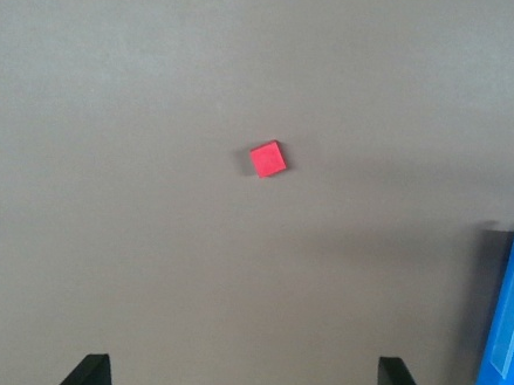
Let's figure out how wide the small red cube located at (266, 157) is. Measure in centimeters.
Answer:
3.7 centimeters
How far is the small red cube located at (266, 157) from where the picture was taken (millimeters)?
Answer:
571 millimeters
